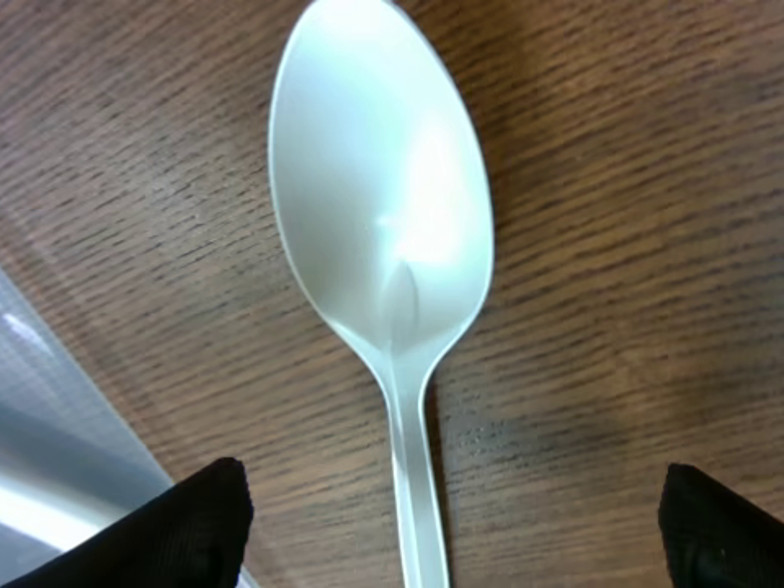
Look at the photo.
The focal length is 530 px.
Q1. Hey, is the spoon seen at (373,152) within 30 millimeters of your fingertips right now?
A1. no

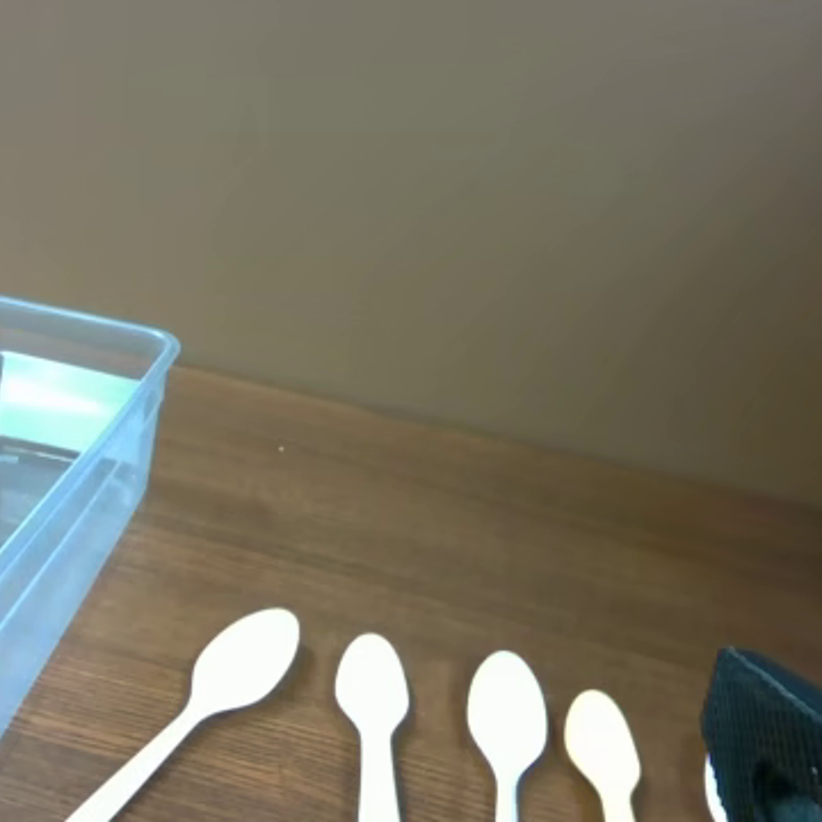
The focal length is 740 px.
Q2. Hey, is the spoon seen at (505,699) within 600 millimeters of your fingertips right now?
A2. yes

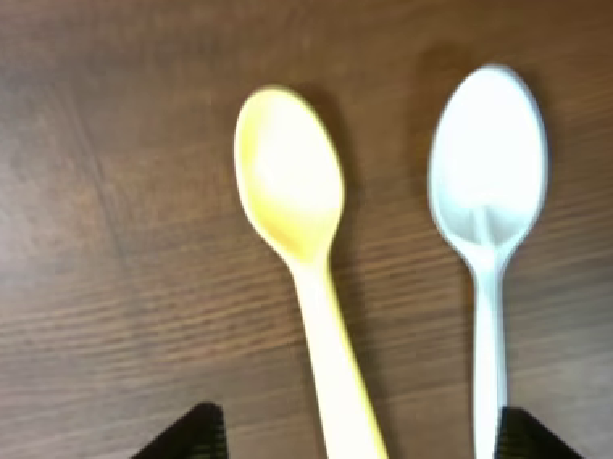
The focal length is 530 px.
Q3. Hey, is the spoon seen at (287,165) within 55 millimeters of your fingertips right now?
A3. no

